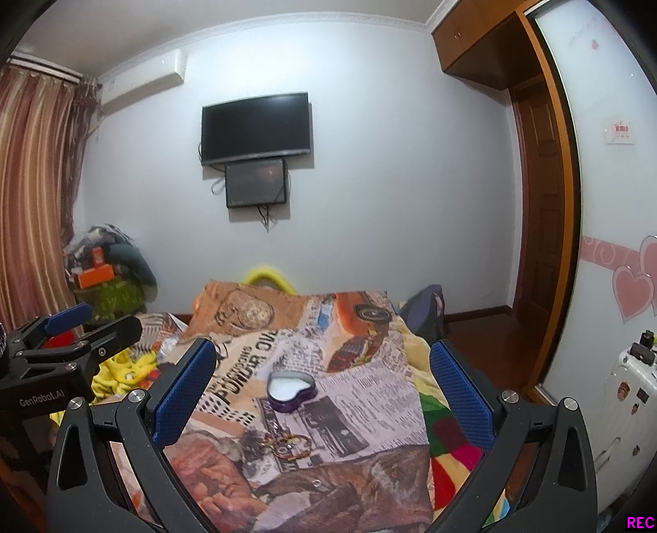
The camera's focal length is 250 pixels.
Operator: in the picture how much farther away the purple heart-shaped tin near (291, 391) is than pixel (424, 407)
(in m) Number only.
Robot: 0.06
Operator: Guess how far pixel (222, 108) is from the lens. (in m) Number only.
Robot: 1.33
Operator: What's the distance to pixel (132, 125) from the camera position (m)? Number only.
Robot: 1.35
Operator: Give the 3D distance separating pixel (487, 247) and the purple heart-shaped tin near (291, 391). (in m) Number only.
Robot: 1.92
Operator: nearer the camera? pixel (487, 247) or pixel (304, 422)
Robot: pixel (304, 422)
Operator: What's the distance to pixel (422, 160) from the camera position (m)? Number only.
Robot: 1.53
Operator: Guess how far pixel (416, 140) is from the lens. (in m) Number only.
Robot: 1.50
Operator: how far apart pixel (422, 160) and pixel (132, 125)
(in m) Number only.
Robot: 2.26
